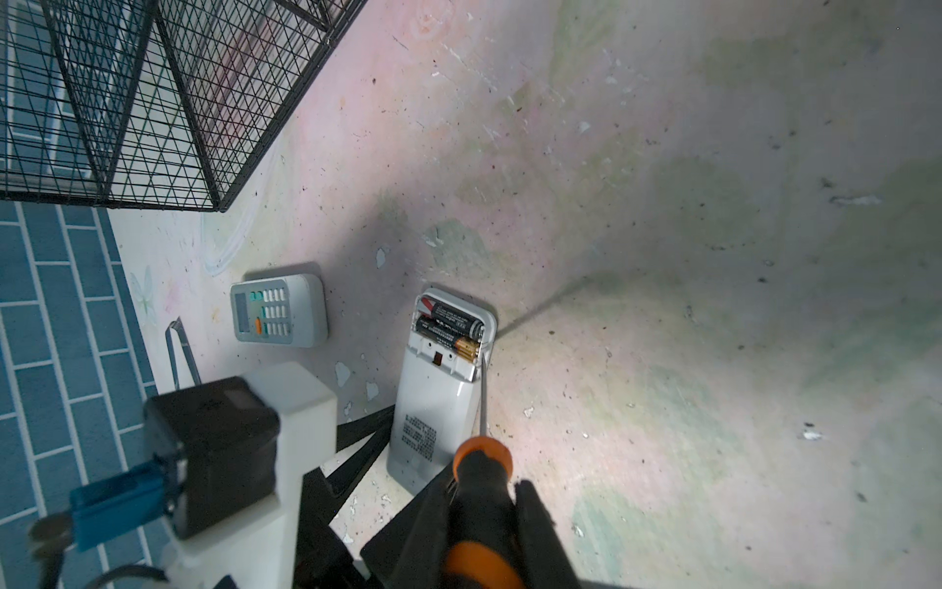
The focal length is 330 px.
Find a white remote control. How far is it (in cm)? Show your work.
Position in the image: (279, 313)
Edges: (274, 278), (282, 344)
Apparent size = √((282 − 274)² + (344 − 278)²) = 66 px
Physical size ≈ 5.3 cm
Depth = focal length × physical size / apparent size = 330 × 5.3 / 66 = 26.5 cm
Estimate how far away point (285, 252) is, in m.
0.293
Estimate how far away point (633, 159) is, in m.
0.143
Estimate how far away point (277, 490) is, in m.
0.107
